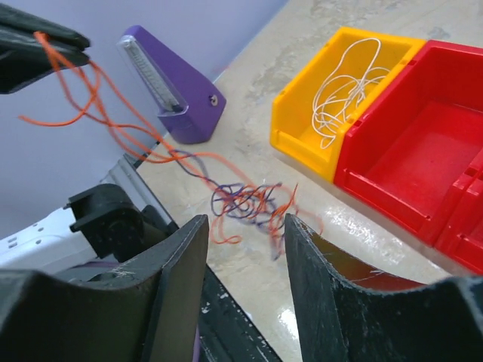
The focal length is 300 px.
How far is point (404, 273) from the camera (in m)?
0.293
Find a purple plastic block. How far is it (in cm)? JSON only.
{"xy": [193, 126], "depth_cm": 52.3}
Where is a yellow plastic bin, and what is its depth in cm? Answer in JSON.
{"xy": [297, 108], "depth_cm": 41.2}
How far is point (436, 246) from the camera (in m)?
0.262
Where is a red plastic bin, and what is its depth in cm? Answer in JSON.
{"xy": [411, 157], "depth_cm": 34.3}
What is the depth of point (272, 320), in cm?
33.5
